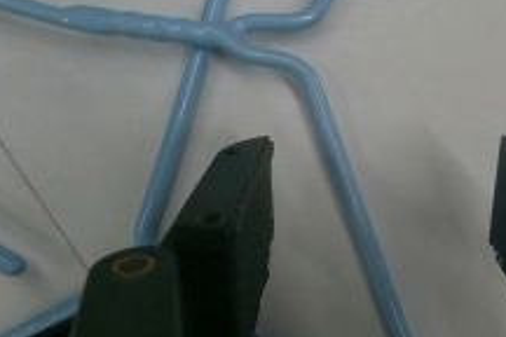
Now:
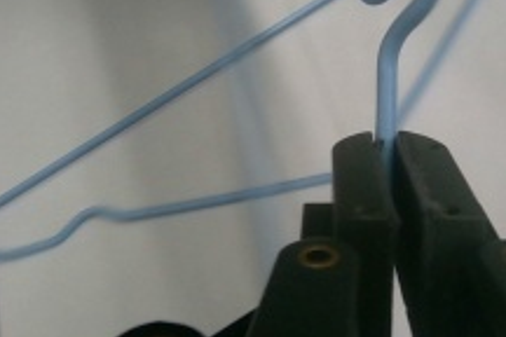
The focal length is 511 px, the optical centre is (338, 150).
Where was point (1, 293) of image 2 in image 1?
out of view
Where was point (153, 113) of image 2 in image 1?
out of view
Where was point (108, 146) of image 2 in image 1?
out of view
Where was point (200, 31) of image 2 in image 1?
out of view
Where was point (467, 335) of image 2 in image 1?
on the gripper
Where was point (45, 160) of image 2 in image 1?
out of view
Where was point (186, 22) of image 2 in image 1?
out of view
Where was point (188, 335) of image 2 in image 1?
on the gripper
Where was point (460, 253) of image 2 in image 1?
on the gripper
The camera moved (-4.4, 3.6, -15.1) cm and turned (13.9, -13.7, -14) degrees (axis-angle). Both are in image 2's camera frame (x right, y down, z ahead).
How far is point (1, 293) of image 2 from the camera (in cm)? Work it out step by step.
Same point in image 1: out of view, so can't triangulate
Estimated depth ≈ 26.3 cm
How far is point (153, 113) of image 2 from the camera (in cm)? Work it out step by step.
Same point in image 1: out of view, so can't triangulate
Estimated depth ≈ 29.0 cm
